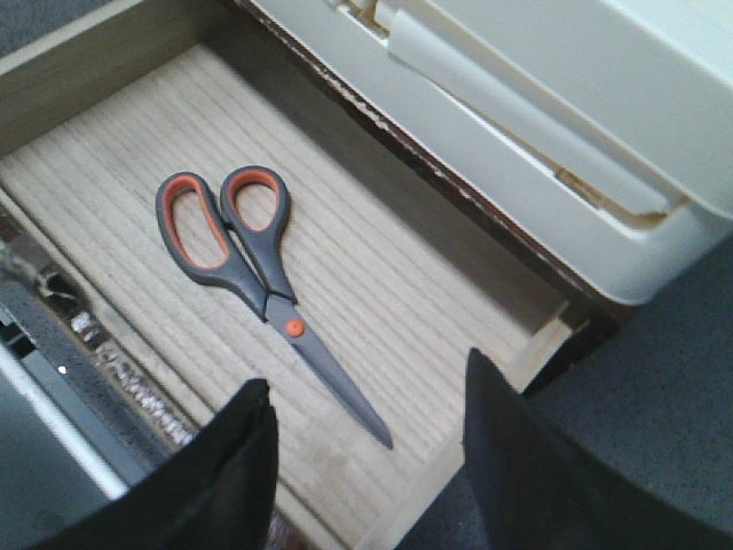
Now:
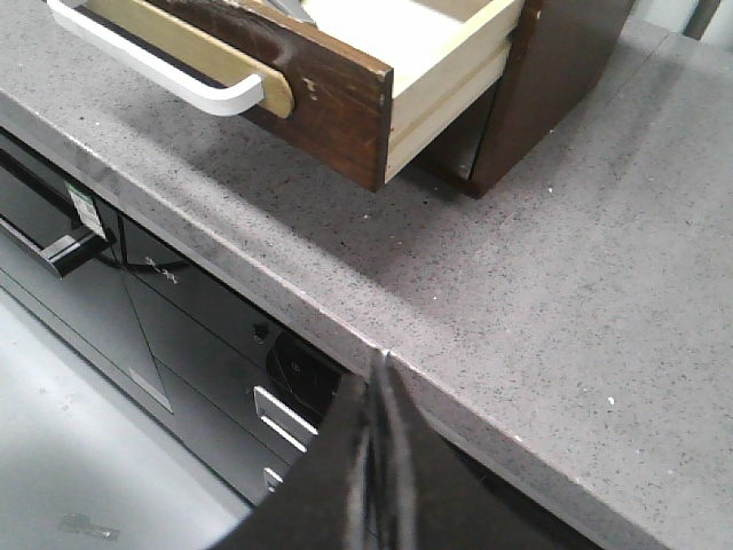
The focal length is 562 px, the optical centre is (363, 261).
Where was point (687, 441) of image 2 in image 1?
out of view
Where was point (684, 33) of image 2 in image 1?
out of view
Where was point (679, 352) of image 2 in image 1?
out of view
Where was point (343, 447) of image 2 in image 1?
on the gripper
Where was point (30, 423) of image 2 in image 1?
out of view
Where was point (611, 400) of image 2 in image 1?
out of view
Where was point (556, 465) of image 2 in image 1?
out of view
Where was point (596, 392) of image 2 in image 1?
out of view
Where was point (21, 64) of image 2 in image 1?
out of view
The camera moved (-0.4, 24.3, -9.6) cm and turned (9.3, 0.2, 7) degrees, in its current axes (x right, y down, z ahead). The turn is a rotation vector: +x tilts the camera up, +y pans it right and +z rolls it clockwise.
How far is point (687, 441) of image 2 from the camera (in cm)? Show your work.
Same point in image 1: out of view, so can't triangulate
Depth ≈ 35.2 cm
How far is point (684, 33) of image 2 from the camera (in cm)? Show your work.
Same point in image 1: out of view, so can't triangulate
Depth ≈ 71.3 cm
